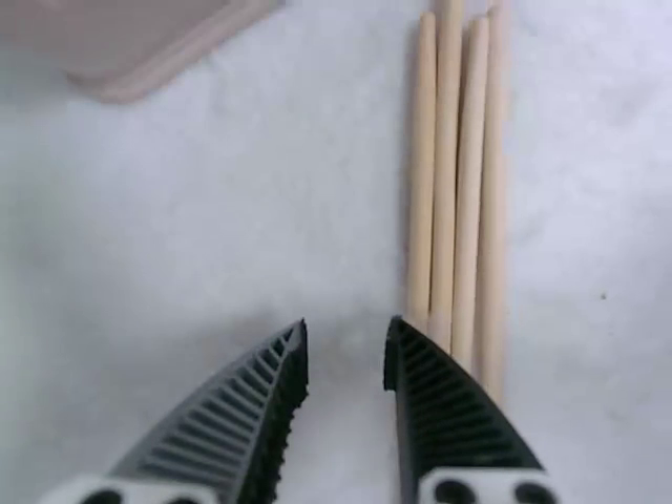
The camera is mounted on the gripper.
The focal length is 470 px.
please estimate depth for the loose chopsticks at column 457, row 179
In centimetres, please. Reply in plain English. Looks like 13.4 centimetres.
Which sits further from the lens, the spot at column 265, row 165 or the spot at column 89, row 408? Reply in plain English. The spot at column 89, row 408 is further.
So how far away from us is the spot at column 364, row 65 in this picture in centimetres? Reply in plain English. About 13.2 centimetres from the camera.
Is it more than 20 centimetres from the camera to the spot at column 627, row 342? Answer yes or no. No.
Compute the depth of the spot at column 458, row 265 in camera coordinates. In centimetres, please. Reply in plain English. Around 13.5 centimetres.
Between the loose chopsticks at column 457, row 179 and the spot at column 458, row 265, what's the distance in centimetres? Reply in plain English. About 2.4 centimetres, straight-line.
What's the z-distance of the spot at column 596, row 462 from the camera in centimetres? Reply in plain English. I'd say 14.4 centimetres.
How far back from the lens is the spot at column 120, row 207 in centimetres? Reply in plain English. 14.6 centimetres from the camera.
